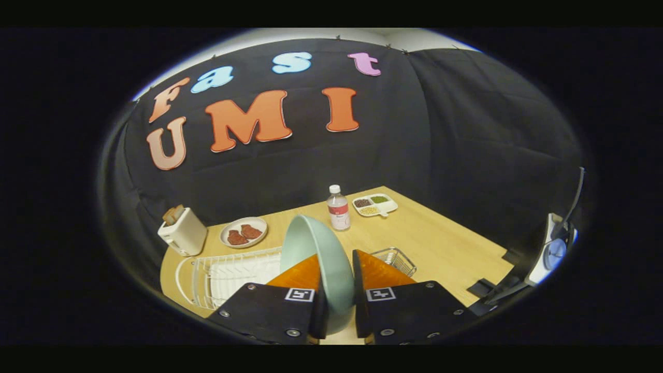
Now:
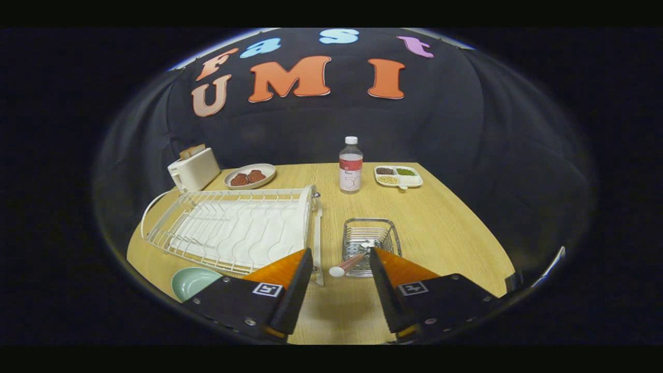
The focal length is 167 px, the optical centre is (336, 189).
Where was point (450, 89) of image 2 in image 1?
[402, 108]
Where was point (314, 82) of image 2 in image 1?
[274, 124]
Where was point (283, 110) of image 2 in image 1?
[249, 158]
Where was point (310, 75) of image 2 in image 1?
[269, 116]
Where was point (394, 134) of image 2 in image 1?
[358, 164]
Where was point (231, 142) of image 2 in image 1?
[204, 198]
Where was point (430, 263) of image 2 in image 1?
[432, 269]
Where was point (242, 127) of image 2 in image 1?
[211, 181]
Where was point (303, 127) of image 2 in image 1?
[273, 173]
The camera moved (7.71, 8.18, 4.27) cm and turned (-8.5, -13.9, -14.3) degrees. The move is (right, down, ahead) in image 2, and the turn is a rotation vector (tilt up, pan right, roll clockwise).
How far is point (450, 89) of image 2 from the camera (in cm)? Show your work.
Same point in image 1: (402, 108)
Lens distortion: too large to triangulate
Depth by eye ≈ 49.4 cm
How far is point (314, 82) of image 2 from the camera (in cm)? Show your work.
Same point in image 1: (274, 124)
Lens distortion: too large to triangulate
Depth by eye ≈ 52.9 cm
